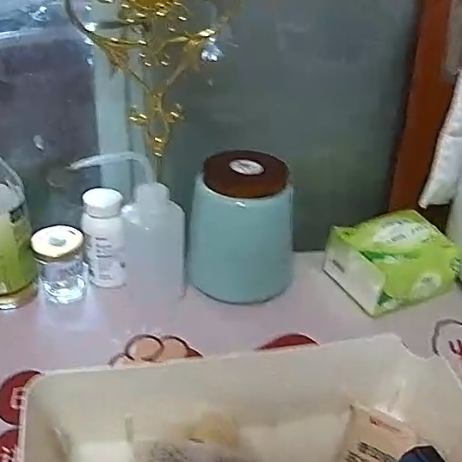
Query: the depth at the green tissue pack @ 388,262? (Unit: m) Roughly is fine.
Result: ~0.51 metres
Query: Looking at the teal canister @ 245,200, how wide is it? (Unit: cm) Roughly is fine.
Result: ~10 centimetres
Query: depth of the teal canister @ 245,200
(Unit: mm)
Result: ~485 millimetres
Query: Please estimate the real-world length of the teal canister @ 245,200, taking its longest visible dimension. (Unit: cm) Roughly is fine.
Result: ~16 centimetres
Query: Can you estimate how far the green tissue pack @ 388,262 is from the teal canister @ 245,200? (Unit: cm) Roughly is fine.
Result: ~16 centimetres
